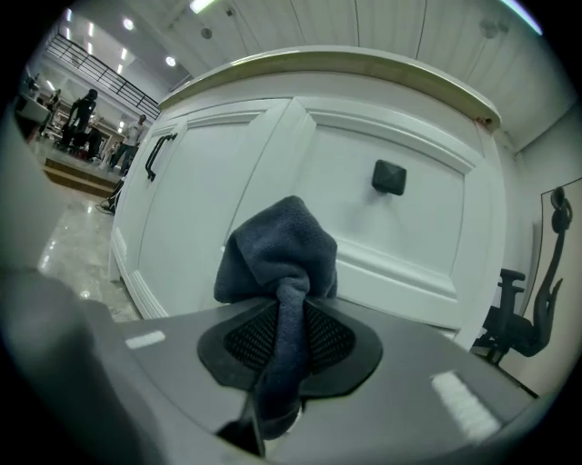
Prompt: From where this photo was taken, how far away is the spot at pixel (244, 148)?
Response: 15.4 centimetres

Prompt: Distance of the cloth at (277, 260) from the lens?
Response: 10.3 centimetres

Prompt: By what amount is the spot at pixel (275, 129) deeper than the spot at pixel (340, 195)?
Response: 2.4 centimetres

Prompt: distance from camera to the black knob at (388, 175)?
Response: 9.9 centimetres

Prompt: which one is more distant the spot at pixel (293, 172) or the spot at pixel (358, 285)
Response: the spot at pixel (293, 172)

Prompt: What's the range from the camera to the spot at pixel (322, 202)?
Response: 12.5 centimetres

